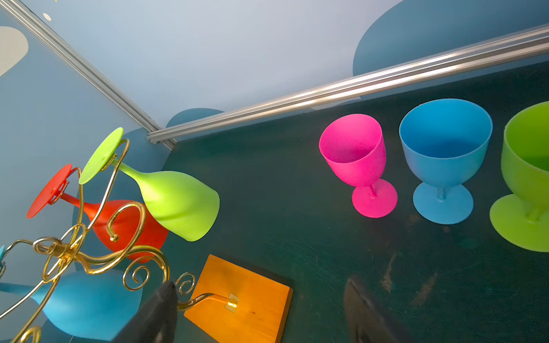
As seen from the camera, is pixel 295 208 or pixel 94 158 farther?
pixel 295 208

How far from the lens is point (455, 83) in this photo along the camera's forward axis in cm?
48.5

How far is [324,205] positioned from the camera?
48.1 centimetres

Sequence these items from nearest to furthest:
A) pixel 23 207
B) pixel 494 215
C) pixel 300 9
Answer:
pixel 494 215
pixel 300 9
pixel 23 207

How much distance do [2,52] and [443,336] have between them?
1.10 meters

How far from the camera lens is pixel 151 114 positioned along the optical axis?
0.86m

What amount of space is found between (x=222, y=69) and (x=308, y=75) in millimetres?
233

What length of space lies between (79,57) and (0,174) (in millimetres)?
387

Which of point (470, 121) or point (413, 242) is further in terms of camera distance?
point (413, 242)

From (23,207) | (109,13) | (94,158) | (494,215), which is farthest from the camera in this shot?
(23,207)

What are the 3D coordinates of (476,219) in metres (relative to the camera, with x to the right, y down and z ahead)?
(0.288, 0.064, 0.360)

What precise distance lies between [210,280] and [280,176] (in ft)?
0.88

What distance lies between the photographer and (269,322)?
0.40 m

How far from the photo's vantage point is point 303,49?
1.707ft

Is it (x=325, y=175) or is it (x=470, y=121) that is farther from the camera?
(x=325, y=175)

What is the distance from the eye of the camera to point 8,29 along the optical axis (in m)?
0.56

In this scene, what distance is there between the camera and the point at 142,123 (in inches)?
34.15

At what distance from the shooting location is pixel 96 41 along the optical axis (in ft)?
2.02

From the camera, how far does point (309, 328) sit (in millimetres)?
385

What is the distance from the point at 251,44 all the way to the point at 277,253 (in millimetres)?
446

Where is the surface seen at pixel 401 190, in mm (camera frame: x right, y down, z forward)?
(221, 30, 428)

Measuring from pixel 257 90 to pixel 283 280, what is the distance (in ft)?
1.50

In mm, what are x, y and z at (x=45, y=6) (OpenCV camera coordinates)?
(-627, -423, 557)
